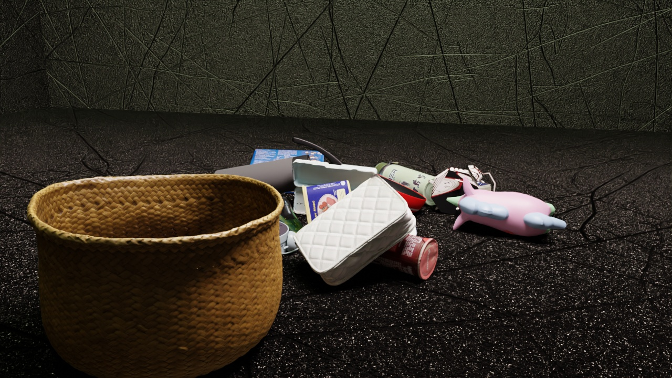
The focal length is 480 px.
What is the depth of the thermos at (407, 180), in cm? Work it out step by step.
Opposite edges: (375, 166), (435, 204)
Real size parallel to the image plane ≈ 19.6 cm
Size in the image = √((435 − 375)² + (204 − 166)²) = 71 px
Depth = focal length × real size / size in the image = 480 × 19.6 / 71 = 132.5 cm
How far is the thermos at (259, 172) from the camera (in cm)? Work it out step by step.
Opposite edges: (214, 173), (309, 156)
Real size parallel to the image plane ≈ 23.7 cm
Size in the image = √((309 − 214)² + (173 − 156)²) = 97 px
Depth = focal length × real size / size in the image = 480 × 23.7 / 97 = 117.3 cm
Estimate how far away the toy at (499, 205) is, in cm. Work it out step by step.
Opposite edges: (447, 201), (555, 211)
Real size parallel to the image plane ≈ 23.6 cm
Size in the image = √((555 − 447)² + (211 − 201)²) = 108 px
Depth = focal length × real size / size in the image = 480 × 23.6 / 108 = 104.9 cm
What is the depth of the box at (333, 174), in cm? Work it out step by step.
Opposite edges: (293, 173), (377, 173)
Real size parallel to the image plane ≈ 19.1 cm
Size in the image = 377 − 293 = 84 px
Depth = focal length × real size / size in the image = 480 × 19.1 / 84 = 109.1 cm
